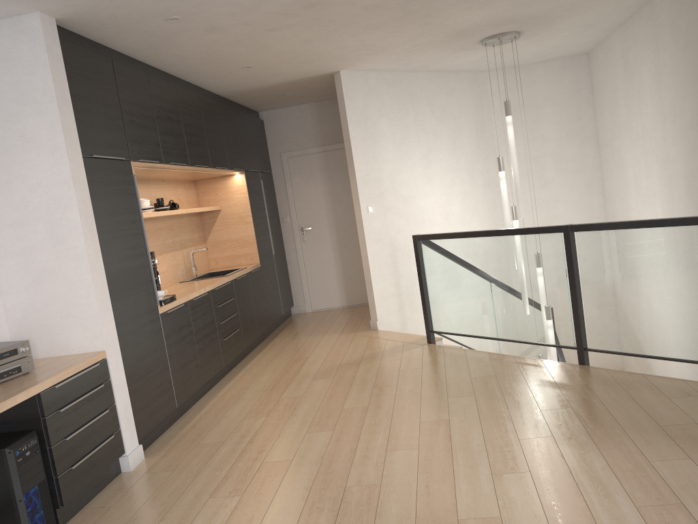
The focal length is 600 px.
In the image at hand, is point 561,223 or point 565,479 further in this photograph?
point 561,223

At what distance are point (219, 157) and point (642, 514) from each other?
4807mm

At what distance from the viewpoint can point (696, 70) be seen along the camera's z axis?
455 cm

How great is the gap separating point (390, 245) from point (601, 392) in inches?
124

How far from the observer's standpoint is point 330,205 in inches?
311

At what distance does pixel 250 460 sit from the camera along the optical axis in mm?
3515

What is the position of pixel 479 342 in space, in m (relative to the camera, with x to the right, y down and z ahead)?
(1.28, 0.79, 5.92)

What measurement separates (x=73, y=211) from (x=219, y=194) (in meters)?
3.37

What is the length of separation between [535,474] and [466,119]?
519 cm

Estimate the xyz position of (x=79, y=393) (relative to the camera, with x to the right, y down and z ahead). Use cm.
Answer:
(-146, 71, 327)

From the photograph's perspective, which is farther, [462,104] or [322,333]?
[462,104]

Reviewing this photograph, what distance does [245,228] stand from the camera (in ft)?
22.4

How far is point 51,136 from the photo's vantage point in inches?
136

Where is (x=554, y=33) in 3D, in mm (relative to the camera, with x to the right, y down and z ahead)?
(2010, -2237, 5912)

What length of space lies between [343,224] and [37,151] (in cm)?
477

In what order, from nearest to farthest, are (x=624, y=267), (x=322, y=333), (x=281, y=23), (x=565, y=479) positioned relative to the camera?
(x=565, y=479)
(x=624, y=267)
(x=281, y=23)
(x=322, y=333)

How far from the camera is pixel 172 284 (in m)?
5.90

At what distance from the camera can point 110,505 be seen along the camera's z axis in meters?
3.21

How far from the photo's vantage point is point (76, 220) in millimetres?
3495

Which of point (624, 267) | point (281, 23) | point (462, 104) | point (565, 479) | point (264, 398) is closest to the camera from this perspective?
point (565, 479)

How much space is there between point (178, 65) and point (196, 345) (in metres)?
2.29

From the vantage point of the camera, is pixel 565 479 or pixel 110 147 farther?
pixel 110 147

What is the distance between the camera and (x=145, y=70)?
15.5ft
